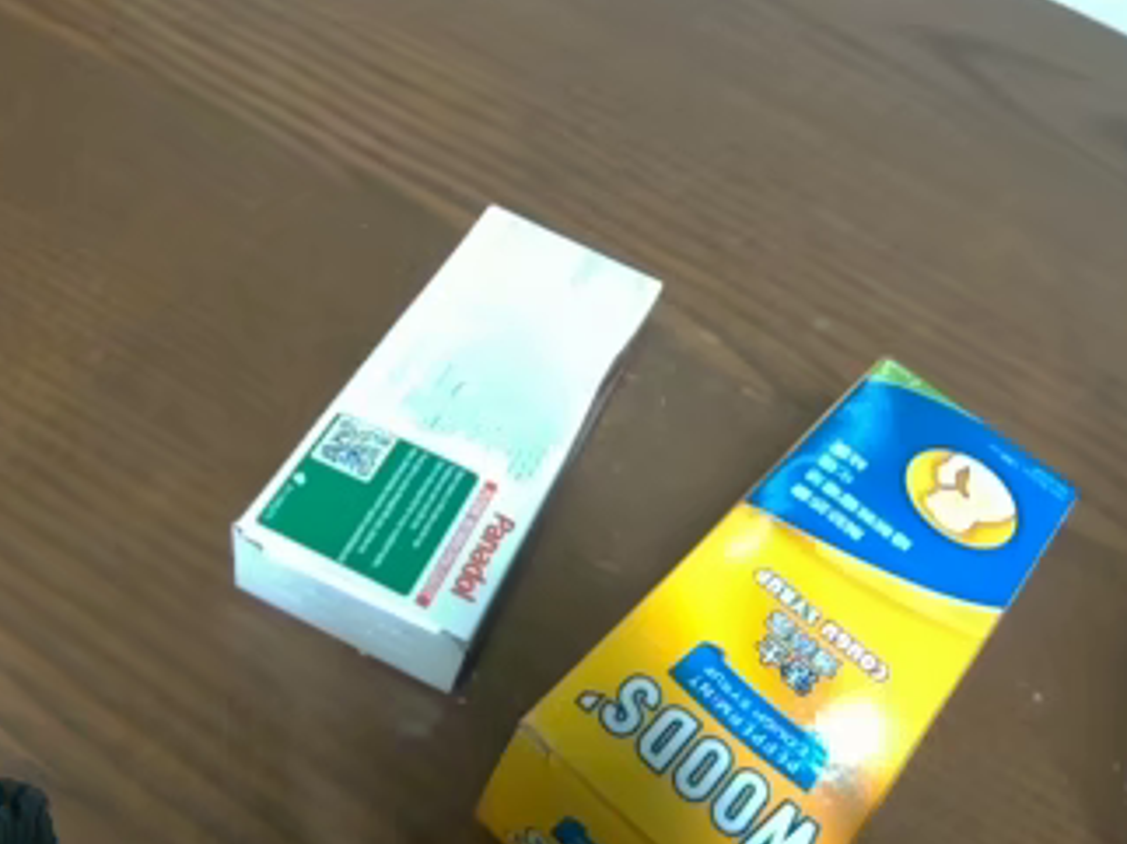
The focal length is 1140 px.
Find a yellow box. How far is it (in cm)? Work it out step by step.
Location: (708, 758)
Opposite edges: (679, 564), (898, 770)
Apparent span = √((898 − 679)² + (770 − 564)²) = 301 px
True span ≈ 5.5 cm
Distance from the camera = focal length × true span / apparent span = 1140 × 5.5 / 301 = 20.8 cm
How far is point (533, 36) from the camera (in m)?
0.403
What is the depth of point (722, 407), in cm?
31.2
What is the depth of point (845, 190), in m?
0.392
